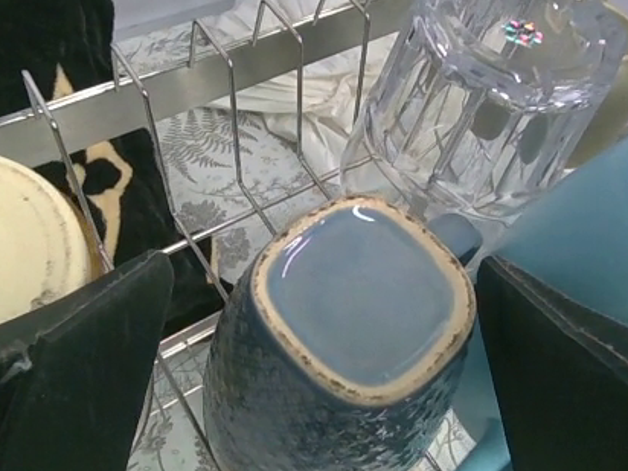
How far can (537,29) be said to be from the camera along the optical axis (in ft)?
0.571

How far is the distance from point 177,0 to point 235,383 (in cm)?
72.8

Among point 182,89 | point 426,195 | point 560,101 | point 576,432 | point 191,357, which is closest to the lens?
point 576,432

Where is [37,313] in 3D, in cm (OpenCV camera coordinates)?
(-4.8, 1.3, 10.5)

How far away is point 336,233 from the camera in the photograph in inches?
4.96

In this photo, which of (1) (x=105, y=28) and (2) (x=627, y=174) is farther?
(1) (x=105, y=28)

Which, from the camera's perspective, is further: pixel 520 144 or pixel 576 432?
pixel 520 144

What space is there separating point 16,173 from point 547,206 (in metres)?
0.123

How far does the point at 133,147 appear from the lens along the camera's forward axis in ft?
1.680

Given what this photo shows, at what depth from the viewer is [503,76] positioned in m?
0.167

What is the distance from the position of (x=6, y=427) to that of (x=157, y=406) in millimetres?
452

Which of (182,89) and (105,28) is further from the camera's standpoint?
(105,28)

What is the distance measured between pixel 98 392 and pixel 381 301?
5.6cm

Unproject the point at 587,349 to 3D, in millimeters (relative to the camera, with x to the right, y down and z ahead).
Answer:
(41, 17, 87)

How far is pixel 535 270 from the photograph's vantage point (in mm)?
141

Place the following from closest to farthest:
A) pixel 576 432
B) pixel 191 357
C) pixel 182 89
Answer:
pixel 576 432 < pixel 182 89 < pixel 191 357

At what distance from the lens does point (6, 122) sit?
0.651ft

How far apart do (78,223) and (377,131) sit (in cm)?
11.3

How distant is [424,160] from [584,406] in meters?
0.119

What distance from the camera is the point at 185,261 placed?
1.643ft

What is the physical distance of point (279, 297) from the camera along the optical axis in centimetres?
11.7

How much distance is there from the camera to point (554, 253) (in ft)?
0.448

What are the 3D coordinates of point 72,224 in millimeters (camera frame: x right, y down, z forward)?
(-49, -2, 123)
